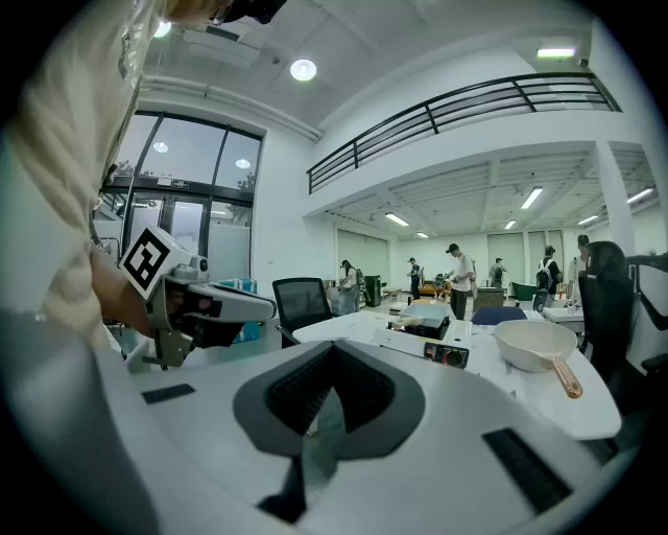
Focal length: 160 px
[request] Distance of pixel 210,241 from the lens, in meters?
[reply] Approx. 2.721 m
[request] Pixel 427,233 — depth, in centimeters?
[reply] Approx. 529.6 cm
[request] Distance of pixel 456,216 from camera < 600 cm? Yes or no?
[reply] Yes
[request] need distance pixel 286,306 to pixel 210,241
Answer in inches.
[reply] Approx. 108.9 in
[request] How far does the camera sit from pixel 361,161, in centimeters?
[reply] Approx. 269.5 cm
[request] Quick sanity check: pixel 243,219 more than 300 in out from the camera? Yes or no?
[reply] No
